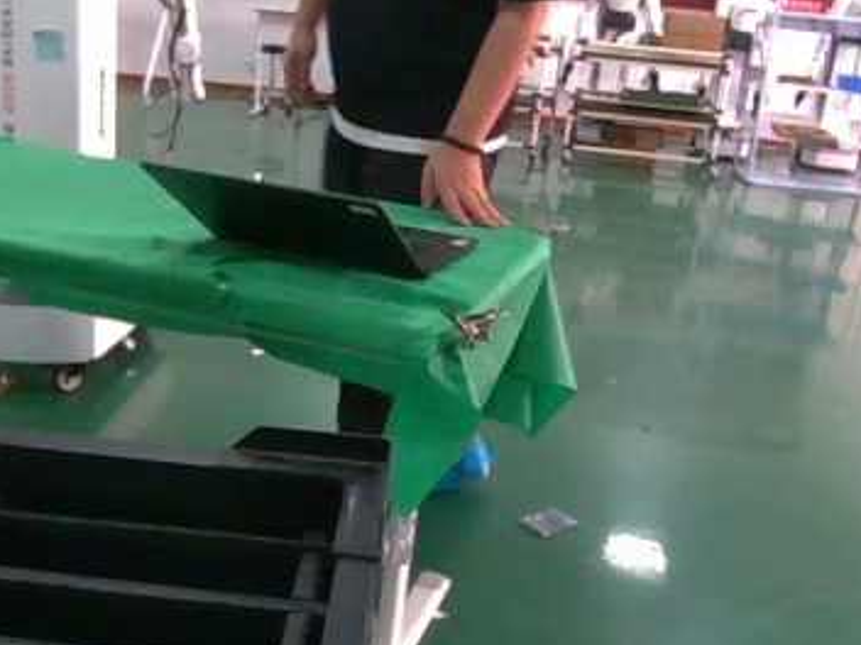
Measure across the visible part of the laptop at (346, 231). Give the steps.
Actual span: about 39.4 cm
Endpoints: (173, 198), (466, 255)
Span in pixels = sqrt((466 - 173)^2 + (255 - 198)^2) = 298 px
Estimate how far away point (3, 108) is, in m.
2.386
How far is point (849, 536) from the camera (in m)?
2.111
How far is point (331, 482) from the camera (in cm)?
39.6
